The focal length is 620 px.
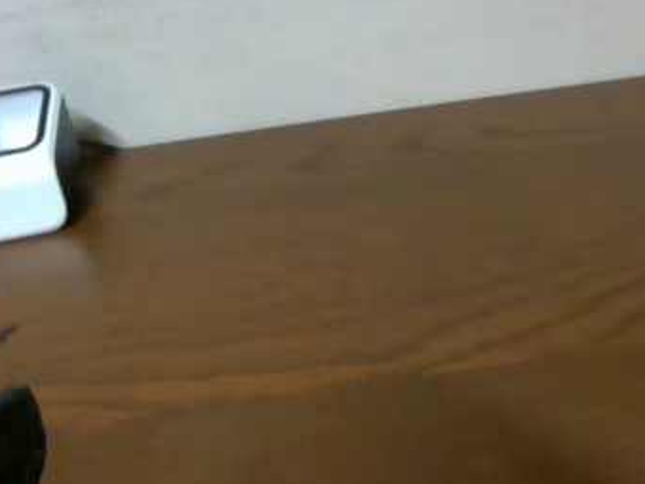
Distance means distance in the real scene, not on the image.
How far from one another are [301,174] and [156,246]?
0.445 feet

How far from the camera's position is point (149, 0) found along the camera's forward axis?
1.760ft

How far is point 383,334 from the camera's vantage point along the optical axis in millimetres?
349

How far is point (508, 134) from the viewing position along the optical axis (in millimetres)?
531

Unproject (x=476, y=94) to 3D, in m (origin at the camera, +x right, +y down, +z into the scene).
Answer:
(0.152, -0.146, 0.598)

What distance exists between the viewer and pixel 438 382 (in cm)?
31.5

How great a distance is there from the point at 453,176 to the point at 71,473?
33.0 centimetres

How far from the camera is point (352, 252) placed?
16.46 inches

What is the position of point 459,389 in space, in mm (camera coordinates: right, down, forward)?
(68, 73, 309)

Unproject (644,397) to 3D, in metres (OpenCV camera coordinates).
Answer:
(0.152, 0.073, 0.289)

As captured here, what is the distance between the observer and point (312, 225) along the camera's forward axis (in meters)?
0.452

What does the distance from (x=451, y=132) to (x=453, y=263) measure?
0.639 ft

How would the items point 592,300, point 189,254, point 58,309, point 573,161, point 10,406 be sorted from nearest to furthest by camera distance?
1. point 10,406
2. point 592,300
3. point 58,309
4. point 189,254
5. point 573,161

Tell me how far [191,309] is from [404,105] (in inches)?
12.55

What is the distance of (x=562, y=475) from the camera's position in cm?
26.3

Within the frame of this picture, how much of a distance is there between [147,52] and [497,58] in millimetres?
328

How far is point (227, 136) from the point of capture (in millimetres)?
606

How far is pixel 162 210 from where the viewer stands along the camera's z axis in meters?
0.501

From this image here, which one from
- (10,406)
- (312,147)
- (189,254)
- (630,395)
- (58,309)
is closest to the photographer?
(10,406)

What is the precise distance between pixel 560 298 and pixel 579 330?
28 mm

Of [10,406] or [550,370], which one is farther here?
[550,370]

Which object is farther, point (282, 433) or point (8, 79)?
point (8, 79)
